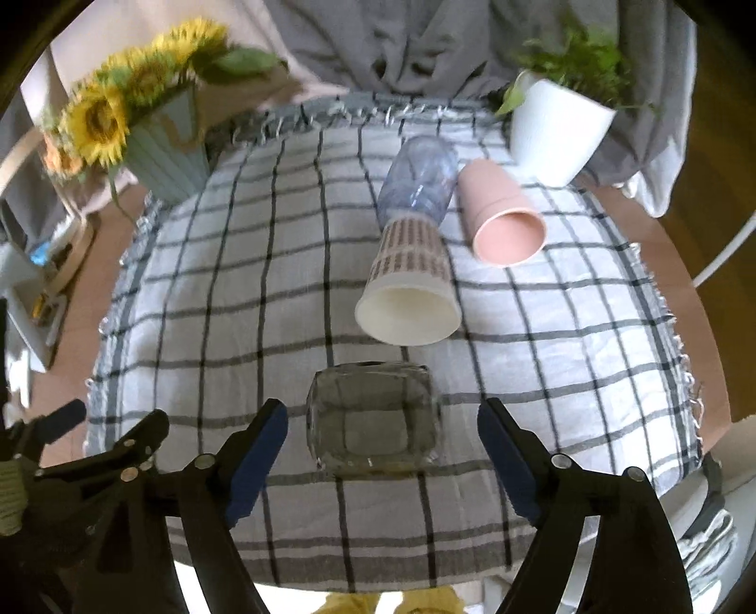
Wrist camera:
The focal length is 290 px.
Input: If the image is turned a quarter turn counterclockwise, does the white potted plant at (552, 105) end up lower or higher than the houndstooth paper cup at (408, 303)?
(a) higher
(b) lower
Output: a
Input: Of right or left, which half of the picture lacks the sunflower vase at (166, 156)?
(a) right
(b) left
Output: a
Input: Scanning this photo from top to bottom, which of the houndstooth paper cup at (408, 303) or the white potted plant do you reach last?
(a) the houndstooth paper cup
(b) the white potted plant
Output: a
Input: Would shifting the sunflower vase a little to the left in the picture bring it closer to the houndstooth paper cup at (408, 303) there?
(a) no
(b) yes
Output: a
